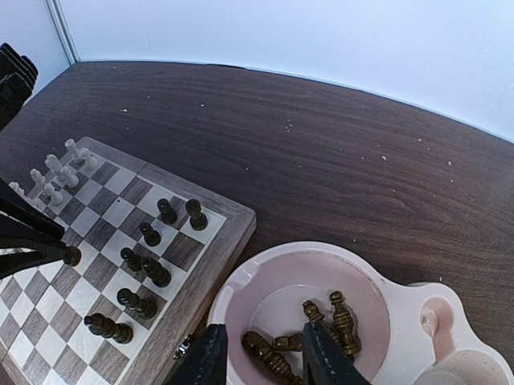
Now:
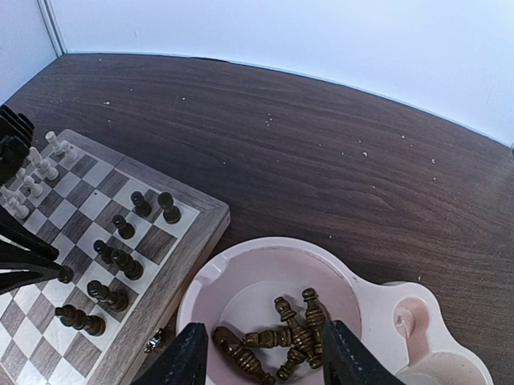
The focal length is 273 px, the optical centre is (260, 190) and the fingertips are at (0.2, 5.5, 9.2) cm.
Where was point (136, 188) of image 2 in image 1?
[162, 196]
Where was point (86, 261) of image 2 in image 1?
[111, 269]
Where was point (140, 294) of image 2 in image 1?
[168, 301]
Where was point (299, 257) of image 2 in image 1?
[328, 261]
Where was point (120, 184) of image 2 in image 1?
[143, 191]
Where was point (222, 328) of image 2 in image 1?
[251, 333]
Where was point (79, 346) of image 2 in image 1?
[105, 354]
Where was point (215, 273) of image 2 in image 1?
[246, 279]
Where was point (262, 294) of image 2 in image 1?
[291, 298]
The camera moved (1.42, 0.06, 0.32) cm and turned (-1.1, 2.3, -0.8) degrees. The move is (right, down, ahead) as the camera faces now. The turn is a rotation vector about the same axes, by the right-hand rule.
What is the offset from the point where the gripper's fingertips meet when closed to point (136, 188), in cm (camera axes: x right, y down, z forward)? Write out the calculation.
Match in image 1: (162, 196)
Lens distortion: too large to triangulate
Depth by eye ≈ 26.4 cm
Right of the camera ≈ -12.9 cm
Down from the camera ≈ -0.2 cm
From the fingertips = (right, down, depth) - fingertips = (-12.9, -0.2, 26.4) - (0.2, 5.5, 9.2) = (-13.1, -5.7, 17.2) cm
Between the fingers? no
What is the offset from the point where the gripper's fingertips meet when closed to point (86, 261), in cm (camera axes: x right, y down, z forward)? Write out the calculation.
Match in image 1: (111, 269)
Lens distortion: too large to triangulate
Depth by eye ≈ 21.3 cm
Right of the camera ≈ -16.3 cm
Down from the camera ≈ 6.7 cm
From the fingertips = (right, down, depth) - fingertips = (-16.3, 6.7, 21.3) - (0.2, 5.5, 9.2) = (-16.5, 1.2, 12.1) cm
Between the fingers? no
